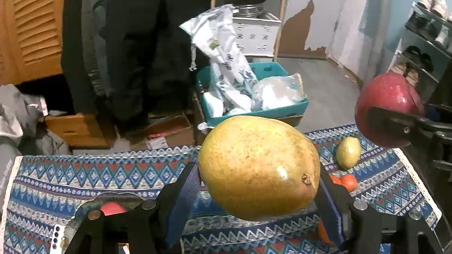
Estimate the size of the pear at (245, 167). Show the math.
Actual size: about 5.7 cm
Edges: (201, 175), (319, 156)
Apparent size = sqrt((319 - 201)^2 + (175 - 156)^2) = 120 px
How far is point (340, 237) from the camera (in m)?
0.061
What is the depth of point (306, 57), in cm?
189.7
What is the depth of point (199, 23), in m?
0.497
